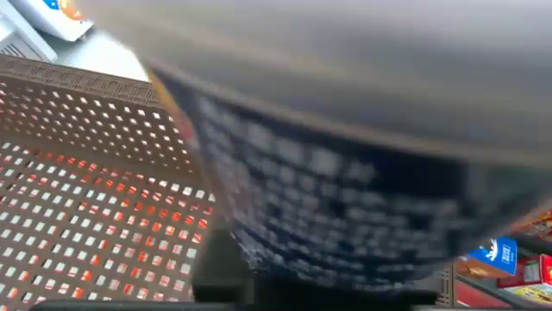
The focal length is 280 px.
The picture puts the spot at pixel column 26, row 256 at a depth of 199 mm.
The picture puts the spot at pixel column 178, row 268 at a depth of 194 mm.
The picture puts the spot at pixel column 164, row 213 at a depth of 211 mm.
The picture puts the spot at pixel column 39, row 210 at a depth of 214 mm.
